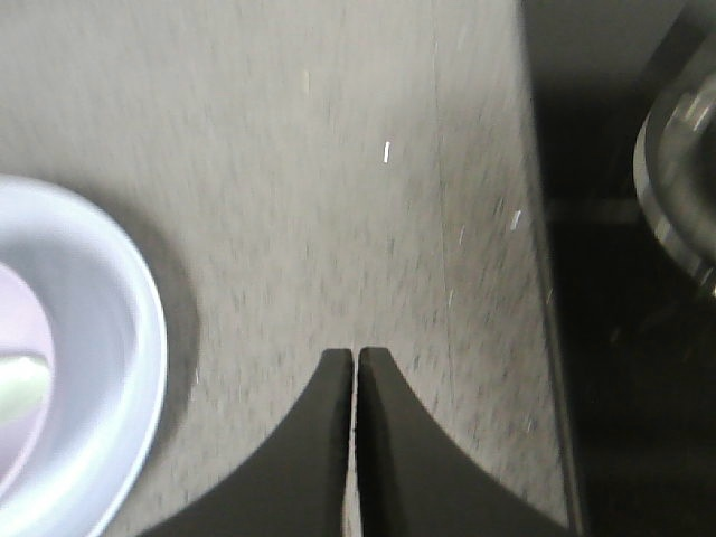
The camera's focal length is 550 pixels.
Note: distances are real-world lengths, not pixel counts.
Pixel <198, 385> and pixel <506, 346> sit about 171 mm from each other.
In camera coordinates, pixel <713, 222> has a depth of 322 mm.
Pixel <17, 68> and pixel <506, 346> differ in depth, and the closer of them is pixel <506, 346>.
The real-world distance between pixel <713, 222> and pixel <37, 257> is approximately 392 mm.
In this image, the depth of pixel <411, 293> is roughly 322 mm.
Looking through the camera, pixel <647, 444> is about 282 mm away.
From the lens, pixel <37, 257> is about 322 mm away.
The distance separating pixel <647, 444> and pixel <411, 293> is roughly 143 mm.
